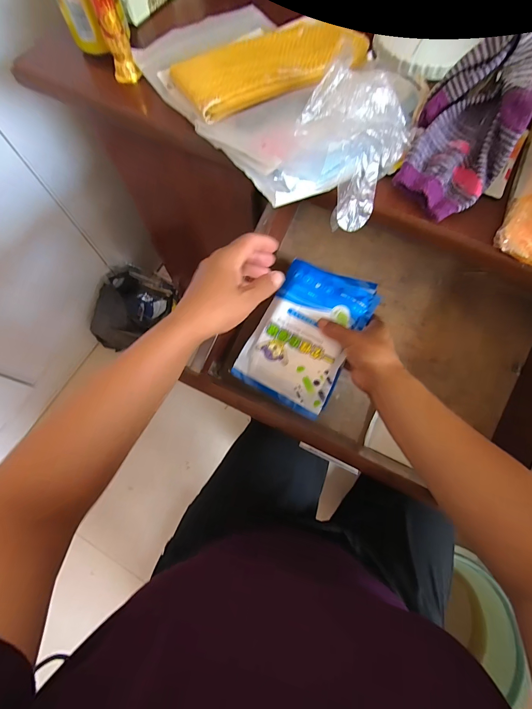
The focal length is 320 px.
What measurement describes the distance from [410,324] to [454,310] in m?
0.058

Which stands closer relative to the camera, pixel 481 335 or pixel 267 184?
pixel 267 184

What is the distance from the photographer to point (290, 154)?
0.885 feet

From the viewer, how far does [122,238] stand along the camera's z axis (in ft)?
2.886

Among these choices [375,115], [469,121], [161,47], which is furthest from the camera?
[161,47]

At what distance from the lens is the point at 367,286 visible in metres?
0.418

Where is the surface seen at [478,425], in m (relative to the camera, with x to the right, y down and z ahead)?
(0.274, 0.092, 0.414)

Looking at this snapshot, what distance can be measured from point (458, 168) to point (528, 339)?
0.241 metres

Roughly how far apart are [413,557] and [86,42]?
2.418ft

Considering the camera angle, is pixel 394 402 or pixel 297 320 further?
pixel 297 320

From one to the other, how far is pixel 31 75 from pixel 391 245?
0.497 metres

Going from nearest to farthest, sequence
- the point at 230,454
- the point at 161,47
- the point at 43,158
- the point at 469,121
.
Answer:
1. the point at 469,121
2. the point at 161,47
3. the point at 230,454
4. the point at 43,158

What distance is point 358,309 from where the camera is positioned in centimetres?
41.0

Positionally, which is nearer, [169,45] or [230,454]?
[169,45]

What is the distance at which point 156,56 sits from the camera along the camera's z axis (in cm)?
35.6

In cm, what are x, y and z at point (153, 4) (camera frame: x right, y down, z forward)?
(-13.9, -43.3, 39.6)

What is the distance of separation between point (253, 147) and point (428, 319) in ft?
1.029

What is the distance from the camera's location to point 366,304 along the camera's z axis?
16.18 inches

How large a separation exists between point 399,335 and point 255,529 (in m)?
0.318

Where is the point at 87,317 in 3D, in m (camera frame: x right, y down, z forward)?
(-0.503, -0.104, 0.904)

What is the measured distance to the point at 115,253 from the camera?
2.891 ft

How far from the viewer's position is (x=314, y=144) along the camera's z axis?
0.868 feet

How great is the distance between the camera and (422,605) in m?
0.395
